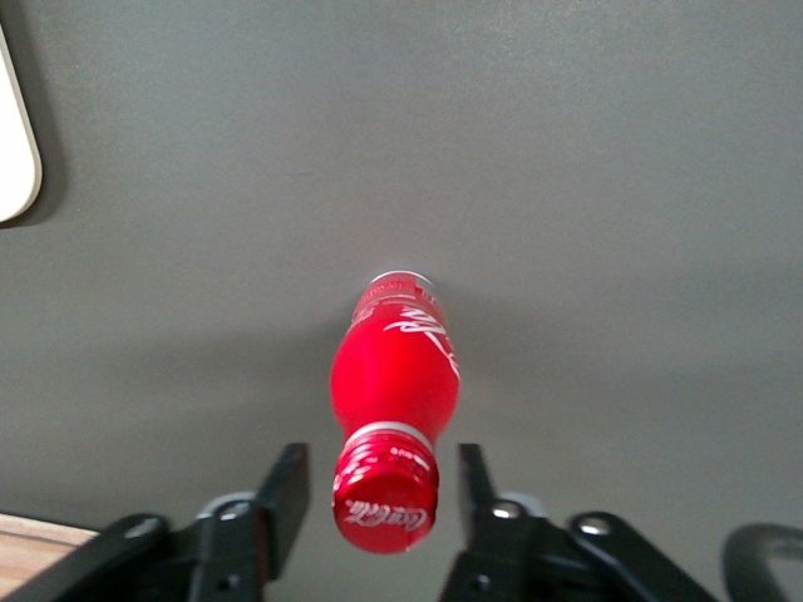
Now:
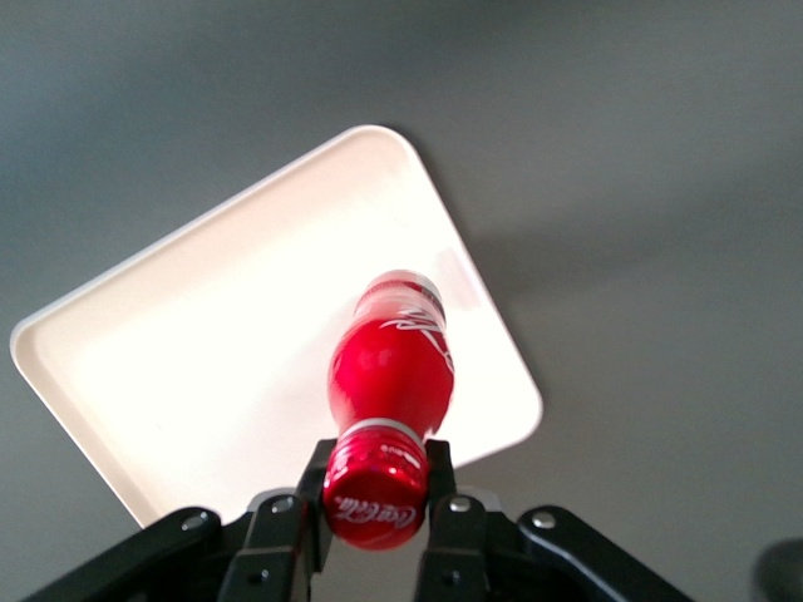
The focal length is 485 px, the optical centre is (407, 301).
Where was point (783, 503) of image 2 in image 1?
[334, 429]
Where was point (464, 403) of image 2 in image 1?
out of view
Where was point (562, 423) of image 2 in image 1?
[75, 225]
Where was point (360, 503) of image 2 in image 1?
moved
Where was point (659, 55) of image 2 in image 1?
out of view
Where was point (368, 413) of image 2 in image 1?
moved
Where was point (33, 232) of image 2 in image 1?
out of view
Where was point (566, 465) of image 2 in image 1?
[71, 291]
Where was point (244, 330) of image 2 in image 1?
out of view
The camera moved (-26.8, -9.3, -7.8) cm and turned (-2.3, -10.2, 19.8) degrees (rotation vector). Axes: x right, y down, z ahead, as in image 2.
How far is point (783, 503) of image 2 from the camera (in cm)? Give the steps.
Same point in image 1: (334, 429)
Lens distortion: small
With the camera's turn undone = (334, 429) rotated by (2.3, 10.2, -19.8) degrees = (463, 411)
Parallax in x = 463 - 783 = -320 px
Pixels from centre = 463 - 407 = 56 px
Depth = (focal length · move right - pixels from centre · move ahead) / parallax = (485 · (-26.8) - 56 · (-7.8)) / (-320) = (-12998 - (-436.8)) / (-320) = -12561.2 / (-320) = 39.3 cm
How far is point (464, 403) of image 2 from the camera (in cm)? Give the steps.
Same point in image 1: out of view, so can't triangulate
Estimated depth ≈ 38.2 cm
